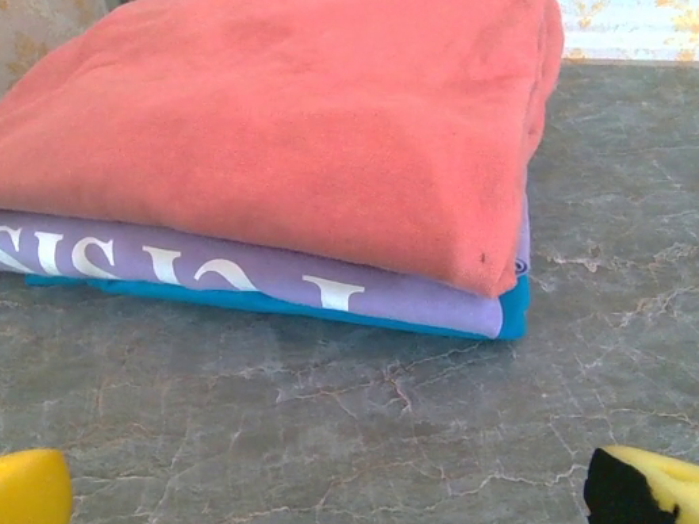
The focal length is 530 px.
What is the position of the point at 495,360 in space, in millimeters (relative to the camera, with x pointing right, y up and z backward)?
(56, -38, -209)

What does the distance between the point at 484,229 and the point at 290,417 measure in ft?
0.315

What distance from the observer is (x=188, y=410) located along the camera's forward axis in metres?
0.198

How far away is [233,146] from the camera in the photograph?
20.0 cm

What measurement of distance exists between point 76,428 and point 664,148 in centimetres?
33.0

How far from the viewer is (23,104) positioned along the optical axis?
0.240m

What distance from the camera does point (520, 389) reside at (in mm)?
199

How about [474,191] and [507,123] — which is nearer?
[474,191]

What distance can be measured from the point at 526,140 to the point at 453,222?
0.211 feet

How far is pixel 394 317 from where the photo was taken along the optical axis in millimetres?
196

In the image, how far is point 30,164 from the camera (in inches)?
8.28

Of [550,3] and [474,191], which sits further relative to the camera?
[550,3]

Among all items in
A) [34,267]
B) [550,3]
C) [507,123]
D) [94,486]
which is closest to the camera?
[94,486]

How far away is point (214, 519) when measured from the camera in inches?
6.58

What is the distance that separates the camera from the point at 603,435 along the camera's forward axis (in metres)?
0.184

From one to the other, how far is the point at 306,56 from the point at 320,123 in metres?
0.066

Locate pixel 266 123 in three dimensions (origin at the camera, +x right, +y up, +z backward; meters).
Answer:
(-0.031, 0.052, -0.200)

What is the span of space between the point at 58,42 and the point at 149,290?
0.278 meters

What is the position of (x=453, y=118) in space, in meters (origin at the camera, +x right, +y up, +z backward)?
(0.038, 0.053, -0.201)

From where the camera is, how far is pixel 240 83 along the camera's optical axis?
8.87 inches

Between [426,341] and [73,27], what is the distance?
0.373 meters

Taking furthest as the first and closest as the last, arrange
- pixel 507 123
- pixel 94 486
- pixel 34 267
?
pixel 34 267 → pixel 507 123 → pixel 94 486

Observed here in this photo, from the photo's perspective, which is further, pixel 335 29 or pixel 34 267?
pixel 335 29
